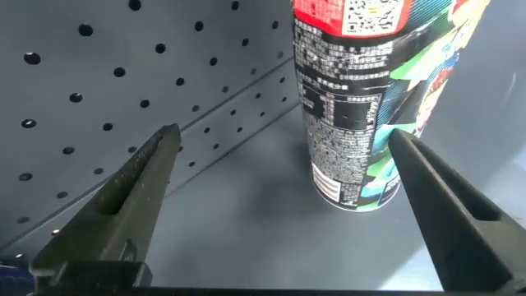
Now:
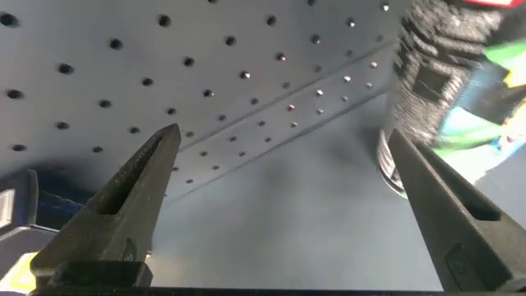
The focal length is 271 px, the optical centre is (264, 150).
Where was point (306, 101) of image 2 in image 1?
[222, 121]
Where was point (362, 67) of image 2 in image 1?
[270, 83]
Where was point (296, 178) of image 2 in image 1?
[224, 199]
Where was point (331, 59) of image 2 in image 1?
[236, 79]
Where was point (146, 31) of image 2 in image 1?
[12, 70]
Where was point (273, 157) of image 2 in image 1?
[200, 181]
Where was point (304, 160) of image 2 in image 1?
[231, 179]
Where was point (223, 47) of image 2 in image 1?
[113, 78]
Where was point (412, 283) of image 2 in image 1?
[343, 281]
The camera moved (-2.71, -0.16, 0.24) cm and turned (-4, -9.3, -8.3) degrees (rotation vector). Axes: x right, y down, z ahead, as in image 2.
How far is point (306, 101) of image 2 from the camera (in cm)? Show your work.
Same point in image 1: (222, 121)
Lens distortion: small
With the camera's turn undone = (222, 121) rotated by (4, 9.3, 8.3) degrees = (272, 100)
Shift in x = 272 - 306 = -34 px
Pixels from centre = 272 - 264 = 8 px
Depth = (focal length * move right - pixels from centre * move ahead) / shift = (271 * (-2.71) - 8 * 0.24) / (-34) = (-734.41 - 1.92) / (-34) = -736.33 / (-34) = 21.7 cm
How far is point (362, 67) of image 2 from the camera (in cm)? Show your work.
Same point in image 1: (270, 83)
Lens distortion: small
With the camera's turn undone = (270, 83) rotated by (4, 9.3, 8.3) degrees = (327, 66)
Shift in x = 327 - 362 = -35 px
Pixels from centre = 327 - 264 = 63 px
Depth = (focal length * move right - pixels from centre * move ahead) / shift = (271 * (-2.71) - 63 * 0.24) / (-35) = (-734.41 - 15.12) / (-35) = -749.53 / (-35) = 21.4 cm
